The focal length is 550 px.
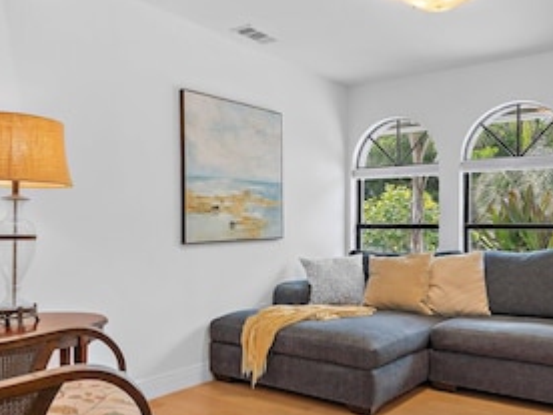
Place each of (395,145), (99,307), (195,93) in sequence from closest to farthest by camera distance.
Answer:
(99,307)
(195,93)
(395,145)

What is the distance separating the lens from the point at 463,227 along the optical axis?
4600 millimetres

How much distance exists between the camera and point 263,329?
3453 millimetres

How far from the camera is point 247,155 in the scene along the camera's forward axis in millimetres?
4117

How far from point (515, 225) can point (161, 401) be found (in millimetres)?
3068

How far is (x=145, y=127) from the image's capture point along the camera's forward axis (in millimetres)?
3484

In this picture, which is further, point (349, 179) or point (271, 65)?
point (349, 179)

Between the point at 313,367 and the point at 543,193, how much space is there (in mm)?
2465

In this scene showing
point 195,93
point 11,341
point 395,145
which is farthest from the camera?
point 395,145

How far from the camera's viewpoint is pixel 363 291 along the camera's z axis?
423 centimetres

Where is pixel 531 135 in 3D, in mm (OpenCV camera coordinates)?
(2111, -586, 4306)

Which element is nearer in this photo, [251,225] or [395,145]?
[251,225]

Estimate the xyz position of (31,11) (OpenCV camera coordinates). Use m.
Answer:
(-1.23, -0.99, 2.99)

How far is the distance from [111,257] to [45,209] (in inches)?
18.4

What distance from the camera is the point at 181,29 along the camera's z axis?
3.75 meters

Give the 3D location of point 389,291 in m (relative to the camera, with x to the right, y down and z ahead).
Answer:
(0.86, 0.64, 3.97)

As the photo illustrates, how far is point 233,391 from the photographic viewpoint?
350 cm

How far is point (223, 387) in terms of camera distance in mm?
3595

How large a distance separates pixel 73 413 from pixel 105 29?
7.79 feet

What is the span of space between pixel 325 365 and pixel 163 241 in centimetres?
129

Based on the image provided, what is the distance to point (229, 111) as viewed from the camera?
157 inches

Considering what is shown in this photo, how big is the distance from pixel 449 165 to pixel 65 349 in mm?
3437
